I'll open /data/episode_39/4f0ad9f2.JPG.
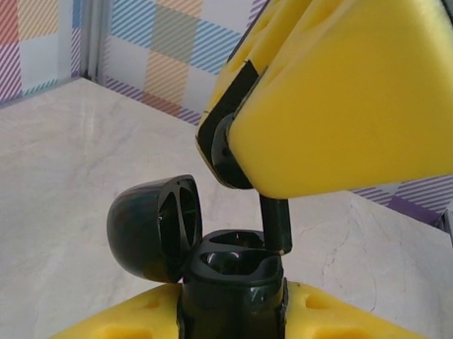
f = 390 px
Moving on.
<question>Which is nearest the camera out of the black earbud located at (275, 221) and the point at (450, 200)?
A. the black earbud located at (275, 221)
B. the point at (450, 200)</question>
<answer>A.</answer>
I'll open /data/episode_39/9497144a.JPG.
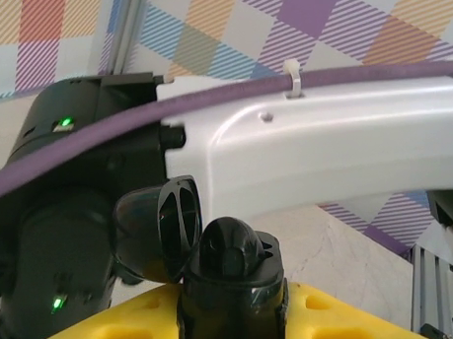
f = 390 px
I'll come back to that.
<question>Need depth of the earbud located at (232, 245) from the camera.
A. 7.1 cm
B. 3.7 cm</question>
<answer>A.</answer>
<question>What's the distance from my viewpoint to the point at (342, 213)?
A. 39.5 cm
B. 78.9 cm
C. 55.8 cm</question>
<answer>B.</answer>
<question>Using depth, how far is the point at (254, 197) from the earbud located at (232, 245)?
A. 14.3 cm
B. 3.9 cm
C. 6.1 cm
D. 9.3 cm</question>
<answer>D.</answer>
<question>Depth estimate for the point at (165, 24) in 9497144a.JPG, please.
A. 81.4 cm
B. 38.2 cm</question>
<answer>A.</answer>
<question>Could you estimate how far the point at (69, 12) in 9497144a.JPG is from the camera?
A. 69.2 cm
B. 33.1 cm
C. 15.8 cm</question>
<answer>A.</answer>
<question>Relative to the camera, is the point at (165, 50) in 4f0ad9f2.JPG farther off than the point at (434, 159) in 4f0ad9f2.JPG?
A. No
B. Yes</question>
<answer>B.</answer>
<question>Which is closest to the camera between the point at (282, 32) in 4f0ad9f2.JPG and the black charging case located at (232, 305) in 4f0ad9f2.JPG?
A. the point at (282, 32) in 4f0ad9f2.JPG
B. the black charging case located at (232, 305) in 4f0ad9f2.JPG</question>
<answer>B.</answer>
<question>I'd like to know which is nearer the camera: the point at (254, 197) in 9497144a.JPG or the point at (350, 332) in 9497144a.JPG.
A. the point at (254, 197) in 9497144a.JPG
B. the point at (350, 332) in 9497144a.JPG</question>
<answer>B.</answer>
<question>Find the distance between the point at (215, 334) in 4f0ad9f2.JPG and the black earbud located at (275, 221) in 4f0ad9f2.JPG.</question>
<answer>2.6 cm</answer>
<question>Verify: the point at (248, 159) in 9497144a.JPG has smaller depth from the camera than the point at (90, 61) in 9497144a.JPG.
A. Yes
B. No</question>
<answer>A.</answer>
